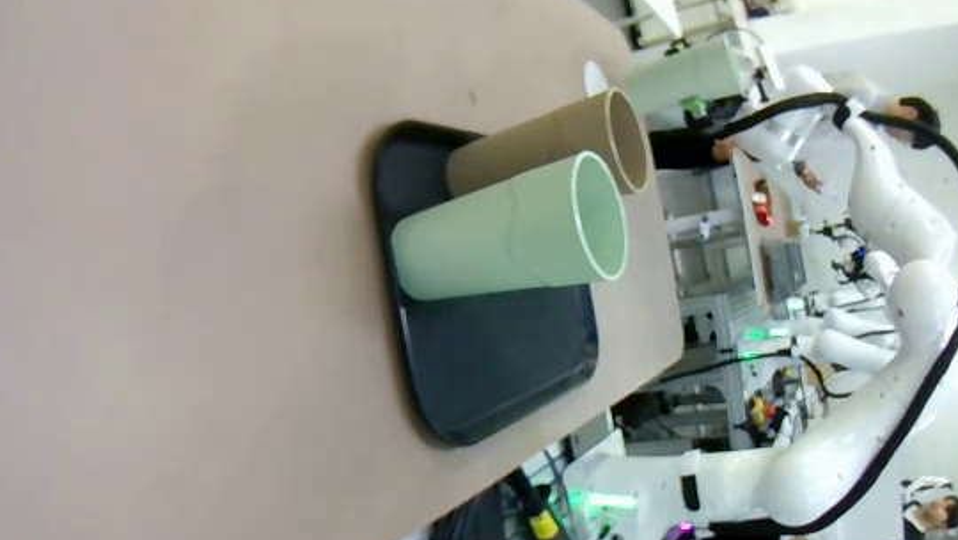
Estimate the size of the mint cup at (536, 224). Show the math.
Actual size ≈ 16.9 cm
Edges: (393, 245), (623, 212)
Size in pixels = √((623 − 393)² + (245 − 212)²) = 232 px
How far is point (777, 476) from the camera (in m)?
0.854
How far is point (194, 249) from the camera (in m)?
0.317
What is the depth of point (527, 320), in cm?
63.7
